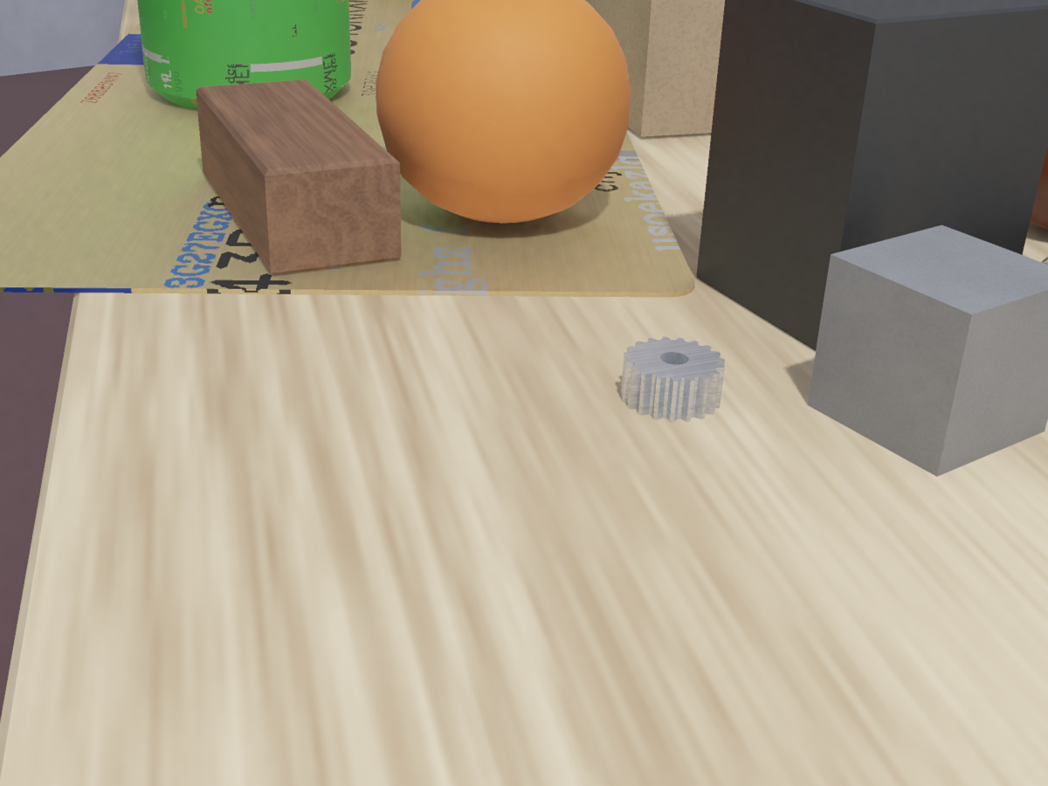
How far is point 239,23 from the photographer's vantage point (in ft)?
1.63

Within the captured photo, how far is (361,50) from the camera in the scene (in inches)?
24.72

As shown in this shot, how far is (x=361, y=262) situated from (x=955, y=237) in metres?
0.17

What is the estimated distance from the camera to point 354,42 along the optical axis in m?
0.64

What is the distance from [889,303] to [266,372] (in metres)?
0.15

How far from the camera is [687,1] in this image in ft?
1.60

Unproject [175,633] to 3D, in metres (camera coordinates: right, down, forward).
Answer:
(-0.062, 0.043, 0.225)

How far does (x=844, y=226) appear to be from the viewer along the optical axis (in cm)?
31.8

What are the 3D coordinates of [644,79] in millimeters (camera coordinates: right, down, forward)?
(47, -124, 499)

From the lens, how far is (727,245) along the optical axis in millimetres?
363

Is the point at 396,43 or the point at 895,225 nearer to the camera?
the point at 895,225

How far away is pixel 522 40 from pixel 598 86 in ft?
0.09

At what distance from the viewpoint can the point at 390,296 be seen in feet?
1.19

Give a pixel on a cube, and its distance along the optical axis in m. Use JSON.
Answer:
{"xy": [934, 347], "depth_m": 0.273}

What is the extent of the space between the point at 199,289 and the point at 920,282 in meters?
0.20

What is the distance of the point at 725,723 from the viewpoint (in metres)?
0.21

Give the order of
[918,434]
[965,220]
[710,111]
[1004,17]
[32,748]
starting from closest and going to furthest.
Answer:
[32,748], [918,434], [1004,17], [965,220], [710,111]

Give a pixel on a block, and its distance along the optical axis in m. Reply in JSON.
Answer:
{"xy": [299, 176], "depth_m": 0.356}

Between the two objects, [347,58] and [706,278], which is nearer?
[706,278]
